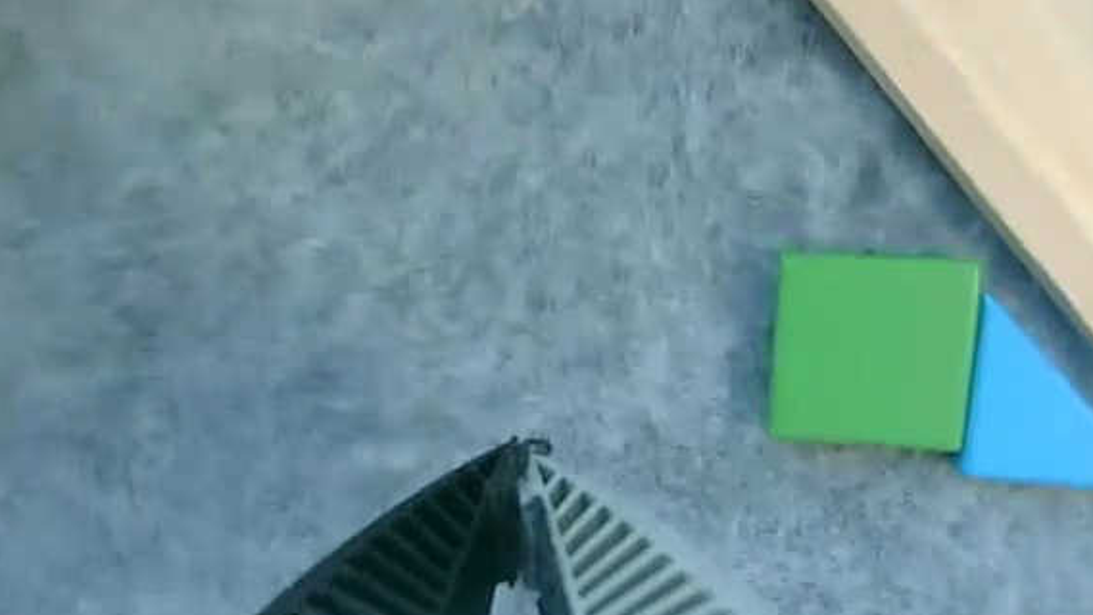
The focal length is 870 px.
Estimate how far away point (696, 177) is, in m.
0.173
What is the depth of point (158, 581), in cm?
20.7
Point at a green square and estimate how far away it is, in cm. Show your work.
Location: (874, 337)
Edge pixels: (867, 443), (881, 257)
Apparent size = sqrt((881 - 867)^2 + (443 - 257)^2) = 187 px
True size ≈ 3.5 cm
Depth = focal length * true size / apparent size = 870 * 3.5 / 187 = 16.3 cm
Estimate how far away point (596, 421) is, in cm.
18.2
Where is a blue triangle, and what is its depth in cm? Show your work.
Location: (1032, 431)
Edge pixels: (979, 478), (1074, 392)
Apparent size = sqrt((1074 - 979)^2 + (478 - 392)^2) = 128 px
True size ≈ 2.3 cm
Depth = focal length * true size / apparent size = 870 * 2.3 / 128 = 15.6 cm
